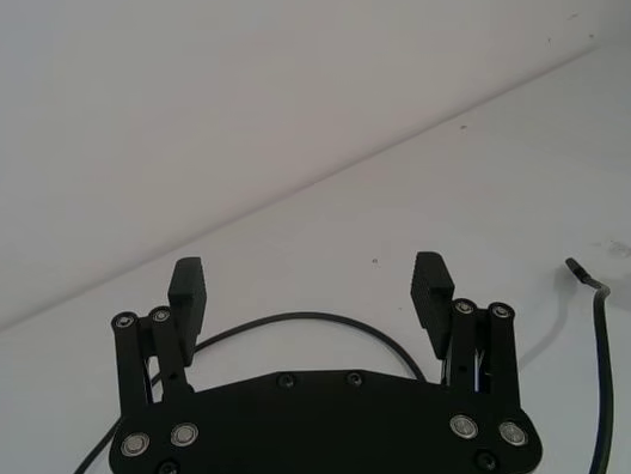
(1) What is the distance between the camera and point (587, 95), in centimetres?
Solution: 61.9 cm
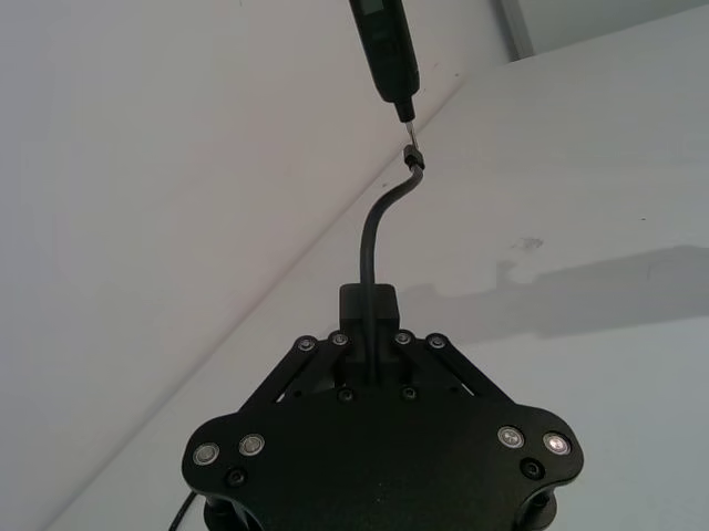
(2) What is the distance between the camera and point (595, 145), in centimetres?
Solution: 44.1 cm
